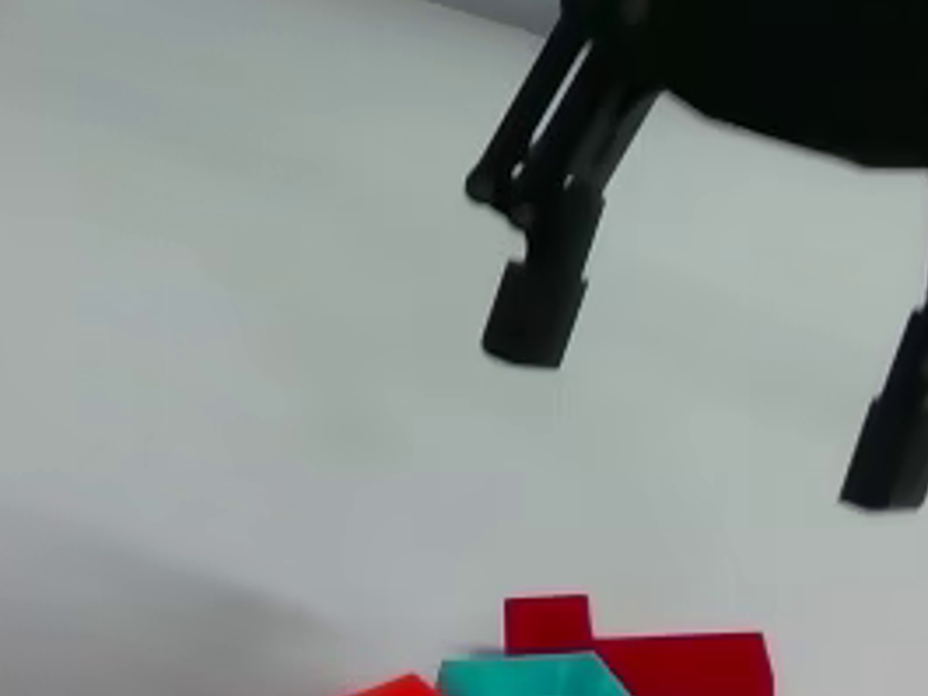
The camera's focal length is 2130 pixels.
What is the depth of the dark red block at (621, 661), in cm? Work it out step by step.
Actual size ≈ 4.9 cm
Edges: (505, 637), (776, 693)
Size in the image = sqrt((776 - 505)^2 + (693 - 637)^2) = 277 px
Depth = focal length * actual size / size in the image = 2130 * 4.9 / 277 = 37.7 cm
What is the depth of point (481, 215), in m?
0.61
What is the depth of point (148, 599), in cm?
38.6
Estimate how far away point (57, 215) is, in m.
0.54
